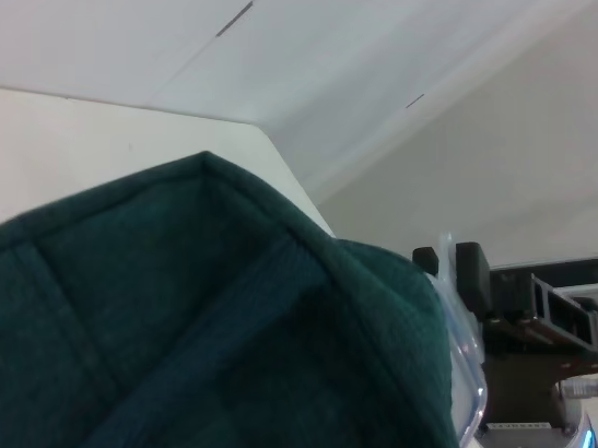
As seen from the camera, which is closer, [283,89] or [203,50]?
[203,50]

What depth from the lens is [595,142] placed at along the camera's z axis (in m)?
1.55

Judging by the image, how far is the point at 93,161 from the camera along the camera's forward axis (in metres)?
0.53

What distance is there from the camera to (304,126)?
1.02 metres

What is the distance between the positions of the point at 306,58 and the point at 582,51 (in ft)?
3.30

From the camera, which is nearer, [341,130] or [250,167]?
[250,167]

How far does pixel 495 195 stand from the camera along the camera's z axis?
1.64m

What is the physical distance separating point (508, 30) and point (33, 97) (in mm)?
971

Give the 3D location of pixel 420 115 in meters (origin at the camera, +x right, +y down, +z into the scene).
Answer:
(0.270, -0.243, 1.500)

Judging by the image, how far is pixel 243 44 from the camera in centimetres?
64.2

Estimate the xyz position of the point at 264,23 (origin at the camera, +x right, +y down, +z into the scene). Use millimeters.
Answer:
(-33, -189, 628)

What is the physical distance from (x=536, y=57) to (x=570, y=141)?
209mm

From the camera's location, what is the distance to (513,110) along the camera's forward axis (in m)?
1.60

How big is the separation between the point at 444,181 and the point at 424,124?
0.15 metres

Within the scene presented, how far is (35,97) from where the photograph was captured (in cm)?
51.2

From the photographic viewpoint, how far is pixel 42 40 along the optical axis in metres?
0.46

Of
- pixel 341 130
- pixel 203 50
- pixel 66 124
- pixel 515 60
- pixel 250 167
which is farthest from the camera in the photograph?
pixel 515 60

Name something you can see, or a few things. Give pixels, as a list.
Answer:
- bag fabric (176, 353)
